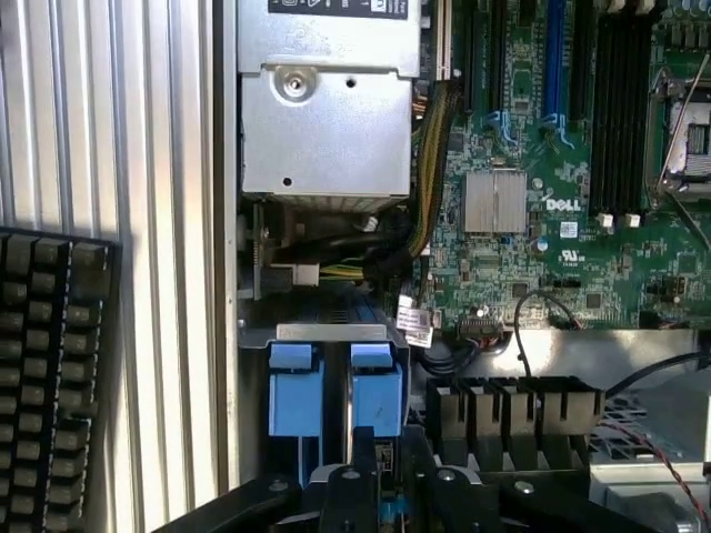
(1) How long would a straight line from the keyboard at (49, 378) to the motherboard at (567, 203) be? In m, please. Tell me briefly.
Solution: It comes to 0.378 metres.
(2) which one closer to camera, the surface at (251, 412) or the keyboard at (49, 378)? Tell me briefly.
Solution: That would be the surface at (251, 412).
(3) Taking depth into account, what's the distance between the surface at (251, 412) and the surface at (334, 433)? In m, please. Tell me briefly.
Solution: Around 0.046 metres.
